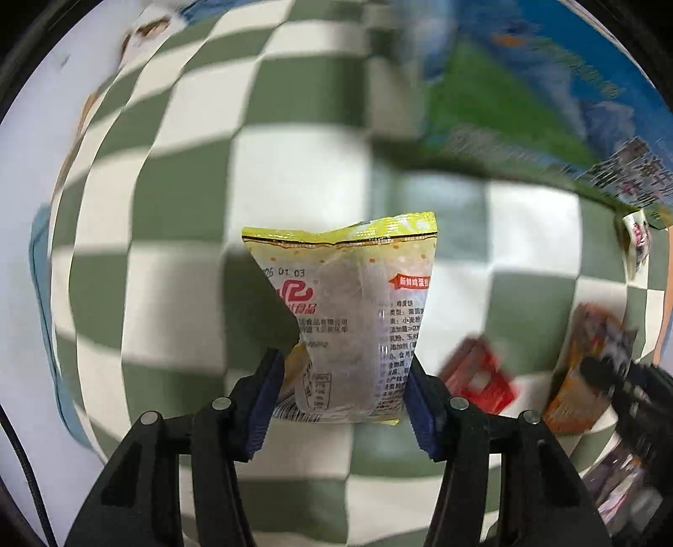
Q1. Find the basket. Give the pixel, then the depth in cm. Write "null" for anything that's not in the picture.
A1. null

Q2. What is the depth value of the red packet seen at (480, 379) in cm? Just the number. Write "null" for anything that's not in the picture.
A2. 13

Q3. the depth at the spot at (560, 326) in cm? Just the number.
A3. 13

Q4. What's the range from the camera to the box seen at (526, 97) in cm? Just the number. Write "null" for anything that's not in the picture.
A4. 7

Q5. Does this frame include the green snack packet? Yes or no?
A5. no

